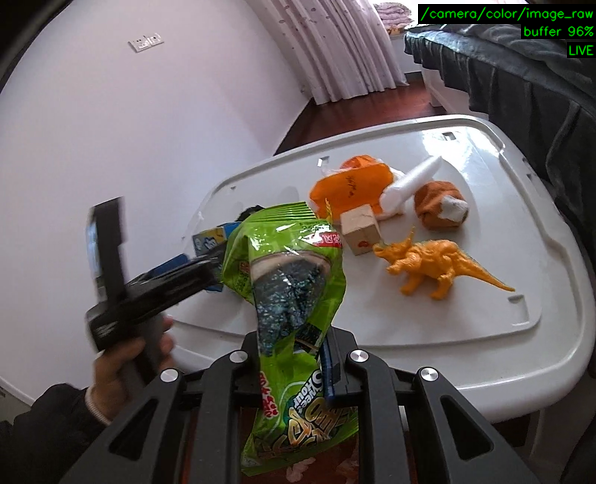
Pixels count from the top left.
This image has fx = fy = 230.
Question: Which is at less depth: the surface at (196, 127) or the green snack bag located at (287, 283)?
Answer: The green snack bag located at (287, 283)

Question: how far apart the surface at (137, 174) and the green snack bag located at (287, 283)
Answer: About 745 millimetres

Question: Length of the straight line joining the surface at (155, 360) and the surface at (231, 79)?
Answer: About 1284 millimetres

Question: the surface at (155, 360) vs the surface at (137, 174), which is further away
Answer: The surface at (137, 174)

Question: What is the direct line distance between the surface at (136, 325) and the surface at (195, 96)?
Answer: About 985 millimetres

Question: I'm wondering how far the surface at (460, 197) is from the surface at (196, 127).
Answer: About 927 millimetres

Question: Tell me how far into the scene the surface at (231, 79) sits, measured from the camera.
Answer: About 891 millimetres

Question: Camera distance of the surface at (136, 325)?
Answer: About 140 millimetres

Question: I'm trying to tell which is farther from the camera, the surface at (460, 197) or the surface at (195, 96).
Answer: The surface at (195, 96)

